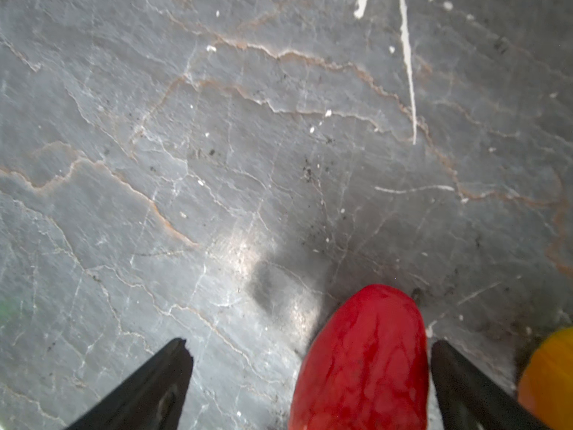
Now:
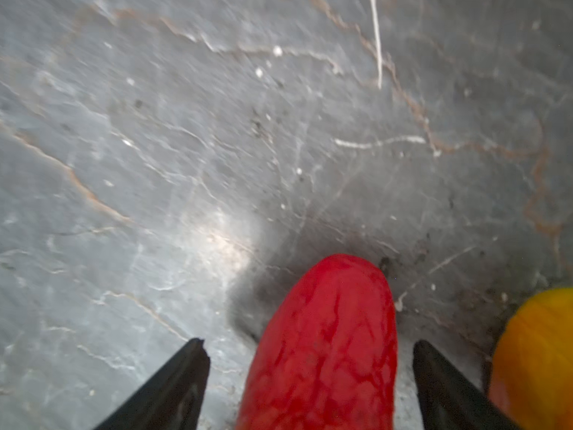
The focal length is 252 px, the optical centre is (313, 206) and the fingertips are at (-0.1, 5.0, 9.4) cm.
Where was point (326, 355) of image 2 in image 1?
[369, 372]
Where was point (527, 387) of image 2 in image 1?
[550, 415]
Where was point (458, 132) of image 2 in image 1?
[484, 183]
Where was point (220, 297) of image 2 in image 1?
[269, 315]
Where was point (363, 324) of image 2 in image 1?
[400, 348]
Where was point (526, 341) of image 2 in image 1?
[548, 373]
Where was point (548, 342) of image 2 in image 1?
[569, 376]
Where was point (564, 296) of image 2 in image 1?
out of view
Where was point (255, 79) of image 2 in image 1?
[308, 135]
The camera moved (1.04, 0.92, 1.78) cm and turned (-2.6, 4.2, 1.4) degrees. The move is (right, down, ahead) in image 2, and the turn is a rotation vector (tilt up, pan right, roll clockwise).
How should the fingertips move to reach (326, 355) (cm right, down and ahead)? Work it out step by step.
Match in image 1: (369, 372)
Lens distortion: small
With the camera's turn undone = (369, 372) rotated by (2.6, -4.2, -1.4) degrees = (352, 353)
Parallax in x = 352 - 326 = 26 px
Pixels from centre = 352 - 313 = 39 px
Depth = (focal length * move right - pixels from centre * move ahead) / parallax = (252 * 1.04 - 39 * 1.78) / 26 = (262.08 - 69.42) / 26 = 192.66 / 26 = 7.4 cm
Right of the camera: about 0.4 cm
Down from the camera: about 4.1 cm
Offset = (right, down, depth) - fingertips = (0.4, 4.1, 7.4) - (-0.1, 5.0, 9.4) = (0.5, -0.9, -2.0) cm
Between the fingers? maybe
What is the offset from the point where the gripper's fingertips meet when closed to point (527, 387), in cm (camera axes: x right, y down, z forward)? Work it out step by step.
Match in image 1: (550, 415)
Lens distortion: small
With the camera's turn undone = (550, 415) rotated by (2.6, -4.2, -1.4) degrees = (515, 379)
Parallax in x = 515 - 527 = -12 px
Pixels from centre = 515 - 313 = 202 px
Depth = (focal length * move right - pixels from centre * move ahead) / parallax = (252 * 1.04 - 202 * 1.78) / (-12) = (262.08 - 359.56) / (-12) = -97.48 / (-12) = 8.1 cm
Right of the camera: about 6.9 cm
Down from the camera: about 5.5 cm
Offset = (right, down, depth) - fingertips = (6.9, 5.5, 8.1) - (-0.1, 5.0, 9.4) = (7.0, 0.5, -1.3) cm
Between the fingers? no
